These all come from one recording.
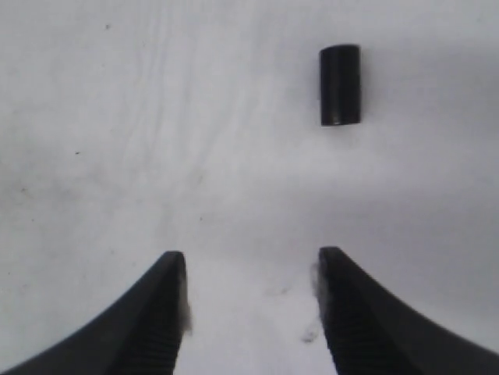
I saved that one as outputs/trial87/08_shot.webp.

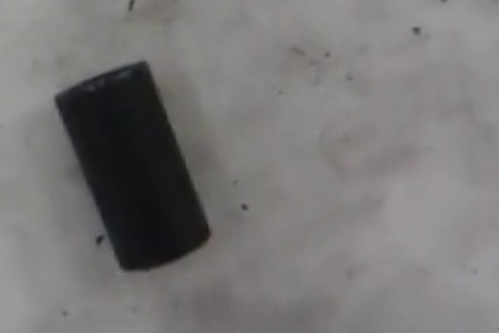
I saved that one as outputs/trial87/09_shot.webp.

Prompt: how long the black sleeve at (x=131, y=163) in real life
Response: Around 1.4 inches

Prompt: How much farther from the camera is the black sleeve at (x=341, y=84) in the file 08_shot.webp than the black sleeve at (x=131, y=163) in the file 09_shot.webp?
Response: 1.0 inches

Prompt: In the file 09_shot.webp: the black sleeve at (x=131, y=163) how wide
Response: Around 0.7 inches

